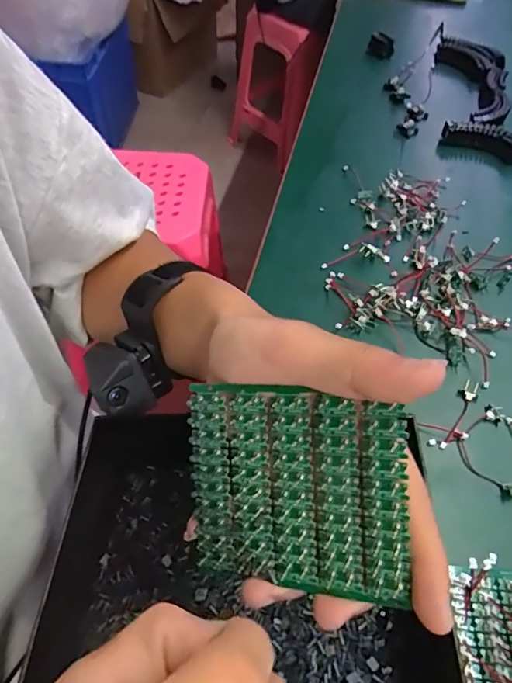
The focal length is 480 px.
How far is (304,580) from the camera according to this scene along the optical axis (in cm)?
19.2

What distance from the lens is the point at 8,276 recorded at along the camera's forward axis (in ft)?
0.843

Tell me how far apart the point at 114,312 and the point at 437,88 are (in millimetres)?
683

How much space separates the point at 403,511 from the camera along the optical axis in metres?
0.174

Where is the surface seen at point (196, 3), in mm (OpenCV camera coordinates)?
(-216, -1232, 1754)

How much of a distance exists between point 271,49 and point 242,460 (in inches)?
68.35

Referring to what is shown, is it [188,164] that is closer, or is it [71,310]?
[71,310]

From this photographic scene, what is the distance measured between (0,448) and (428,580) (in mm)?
211

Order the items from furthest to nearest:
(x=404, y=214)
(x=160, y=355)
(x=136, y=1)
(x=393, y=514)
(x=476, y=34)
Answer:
(x=136, y=1) → (x=476, y=34) → (x=404, y=214) → (x=160, y=355) → (x=393, y=514)

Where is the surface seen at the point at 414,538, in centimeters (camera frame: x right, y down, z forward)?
(5.7, 7.1, 17.4)

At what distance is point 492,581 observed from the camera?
0.290m

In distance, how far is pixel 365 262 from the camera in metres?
0.476

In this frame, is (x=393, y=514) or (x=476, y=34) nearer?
(x=393, y=514)

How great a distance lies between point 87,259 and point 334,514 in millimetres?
214

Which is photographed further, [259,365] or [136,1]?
[136,1]

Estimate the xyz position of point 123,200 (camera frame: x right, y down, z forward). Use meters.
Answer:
(-0.083, -0.089, 0.303)

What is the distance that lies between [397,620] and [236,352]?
0.550 feet

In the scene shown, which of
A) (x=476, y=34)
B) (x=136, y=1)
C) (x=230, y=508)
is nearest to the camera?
(x=230, y=508)

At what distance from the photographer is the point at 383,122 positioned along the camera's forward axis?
2.140 ft

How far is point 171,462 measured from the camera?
31.8 centimetres

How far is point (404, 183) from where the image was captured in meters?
0.537

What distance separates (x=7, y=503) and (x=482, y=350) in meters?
0.367

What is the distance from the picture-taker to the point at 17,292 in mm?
266
